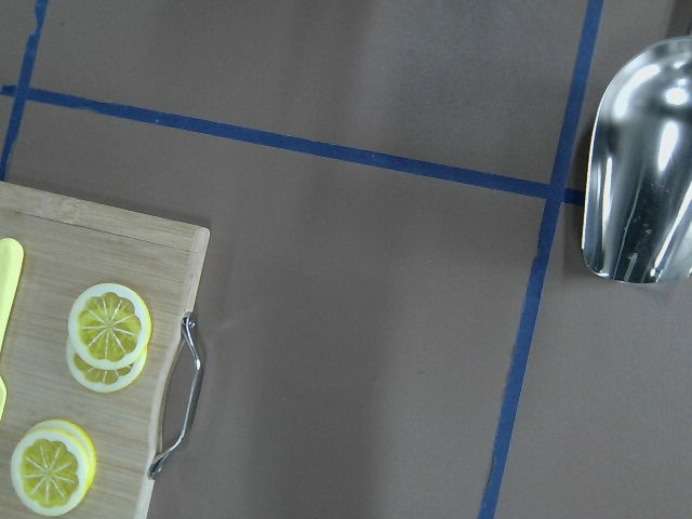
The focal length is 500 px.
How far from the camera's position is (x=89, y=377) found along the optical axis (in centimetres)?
34.9

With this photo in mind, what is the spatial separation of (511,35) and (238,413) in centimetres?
32.7

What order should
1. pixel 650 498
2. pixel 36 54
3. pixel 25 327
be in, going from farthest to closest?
pixel 36 54
pixel 25 327
pixel 650 498

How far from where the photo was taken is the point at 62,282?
14.01 inches

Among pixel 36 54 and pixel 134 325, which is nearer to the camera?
pixel 134 325

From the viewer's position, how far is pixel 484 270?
0.34 metres

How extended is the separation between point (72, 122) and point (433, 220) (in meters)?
0.28

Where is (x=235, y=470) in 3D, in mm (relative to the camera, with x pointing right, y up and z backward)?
(-80, -152, -356)

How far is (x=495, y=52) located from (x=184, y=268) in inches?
10.36

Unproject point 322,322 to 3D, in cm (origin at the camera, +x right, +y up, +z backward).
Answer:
(-1.7, -4.6, -35.3)

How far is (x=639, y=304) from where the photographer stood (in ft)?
1.09

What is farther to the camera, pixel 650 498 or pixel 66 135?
pixel 66 135

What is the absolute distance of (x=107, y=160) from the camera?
1.225 feet

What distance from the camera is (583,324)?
1.097 feet

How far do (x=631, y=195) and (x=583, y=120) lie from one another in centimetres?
6.3

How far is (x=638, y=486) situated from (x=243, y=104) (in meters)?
0.38

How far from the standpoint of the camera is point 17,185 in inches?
14.94

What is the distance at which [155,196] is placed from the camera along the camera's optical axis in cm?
36.9

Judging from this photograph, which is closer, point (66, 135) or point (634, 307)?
point (634, 307)

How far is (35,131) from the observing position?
381 mm

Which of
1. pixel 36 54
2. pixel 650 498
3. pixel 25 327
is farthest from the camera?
pixel 36 54

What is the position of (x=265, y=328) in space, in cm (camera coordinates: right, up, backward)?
(-5.9, -5.0, -35.7)

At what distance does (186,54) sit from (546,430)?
1.209ft
